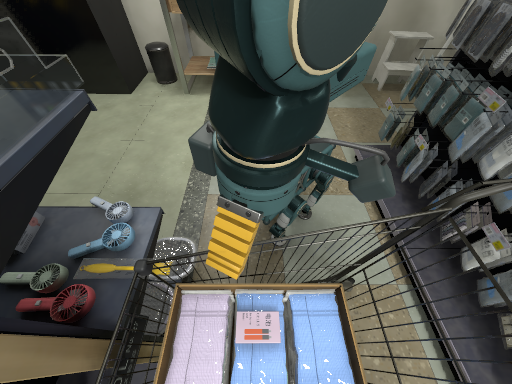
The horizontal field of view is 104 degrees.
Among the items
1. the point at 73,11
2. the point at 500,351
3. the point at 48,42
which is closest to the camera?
the point at 500,351

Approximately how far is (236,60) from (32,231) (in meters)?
0.933

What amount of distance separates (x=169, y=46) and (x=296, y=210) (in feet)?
8.855

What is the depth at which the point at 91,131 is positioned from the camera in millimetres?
1833

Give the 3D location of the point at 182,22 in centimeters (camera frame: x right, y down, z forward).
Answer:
(-80.2, -184.9, 217.6)

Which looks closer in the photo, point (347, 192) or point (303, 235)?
point (303, 235)

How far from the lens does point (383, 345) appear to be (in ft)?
2.935

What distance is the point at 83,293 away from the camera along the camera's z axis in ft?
1.804

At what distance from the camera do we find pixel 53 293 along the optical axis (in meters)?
0.549

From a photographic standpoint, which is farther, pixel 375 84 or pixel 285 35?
pixel 375 84

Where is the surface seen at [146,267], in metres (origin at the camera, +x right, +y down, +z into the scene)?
(-0.252, 0.174, 0.460)

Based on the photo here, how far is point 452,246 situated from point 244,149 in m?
1.448

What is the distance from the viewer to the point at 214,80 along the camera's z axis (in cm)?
11.8

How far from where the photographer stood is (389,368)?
84.7cm

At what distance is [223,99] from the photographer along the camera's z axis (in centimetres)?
11.3

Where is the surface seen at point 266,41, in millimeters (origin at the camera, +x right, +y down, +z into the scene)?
(3, -46, 61)

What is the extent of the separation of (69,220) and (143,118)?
1598 mm

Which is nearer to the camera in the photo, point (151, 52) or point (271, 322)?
point (271, 322)

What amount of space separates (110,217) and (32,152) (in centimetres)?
44.4

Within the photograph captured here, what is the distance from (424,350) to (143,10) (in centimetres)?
353.8

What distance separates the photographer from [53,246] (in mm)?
631

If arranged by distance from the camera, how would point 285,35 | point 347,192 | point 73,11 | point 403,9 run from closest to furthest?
point 285,35 → point 347,192 → point 73,11 → point 403,9

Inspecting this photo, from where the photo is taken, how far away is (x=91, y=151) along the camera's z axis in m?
1.665
